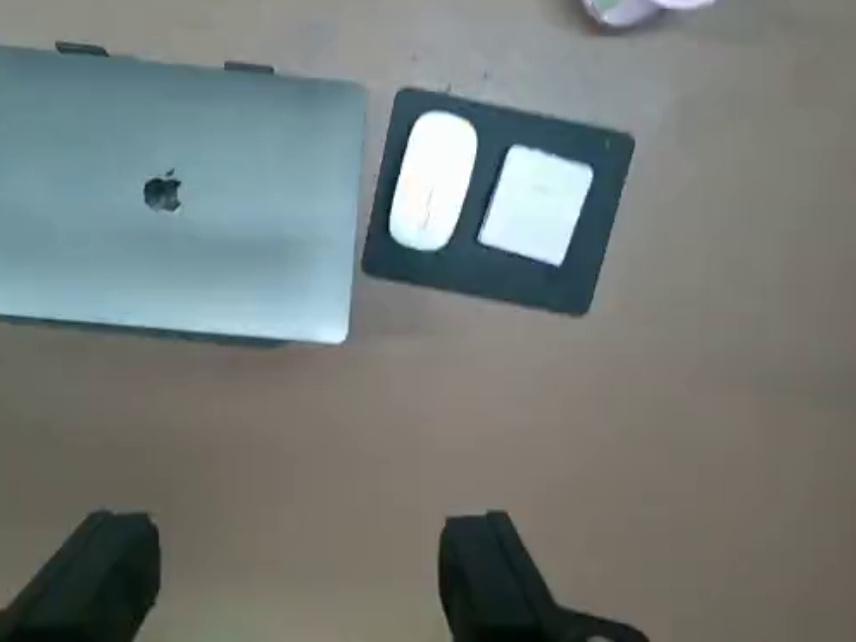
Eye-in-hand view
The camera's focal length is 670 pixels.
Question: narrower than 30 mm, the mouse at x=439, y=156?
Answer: No.

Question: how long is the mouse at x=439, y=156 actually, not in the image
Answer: Roughly 114 mm.

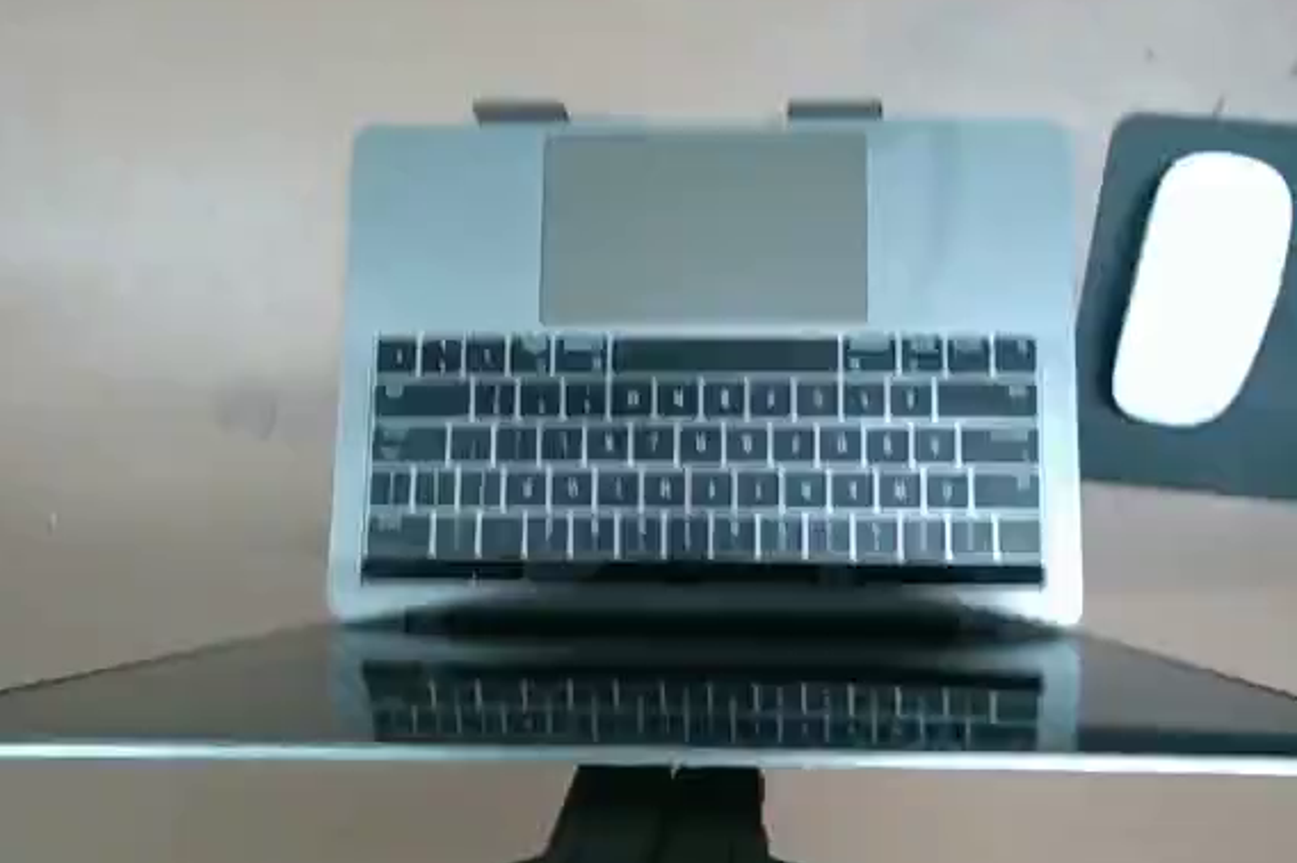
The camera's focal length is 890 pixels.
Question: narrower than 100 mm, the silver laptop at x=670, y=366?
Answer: No.

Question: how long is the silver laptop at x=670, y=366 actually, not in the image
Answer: Roughly 300 mm.

